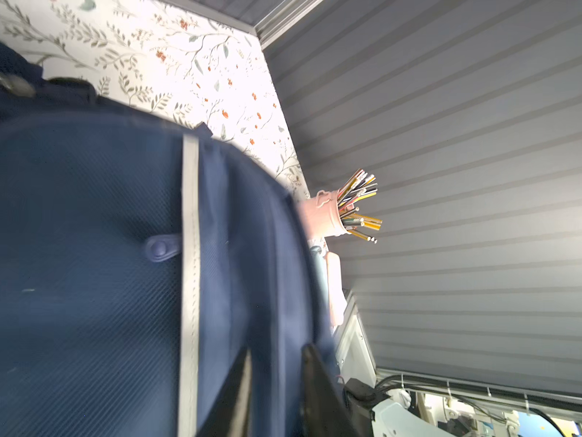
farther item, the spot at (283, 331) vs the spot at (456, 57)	the spot at (456, 57)
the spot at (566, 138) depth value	46.8 cm
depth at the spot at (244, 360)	8.2 cm
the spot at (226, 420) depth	6.0 cm
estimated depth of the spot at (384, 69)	55.3 cm
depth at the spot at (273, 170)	54.6 cm
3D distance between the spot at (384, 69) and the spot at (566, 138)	34.3 cm
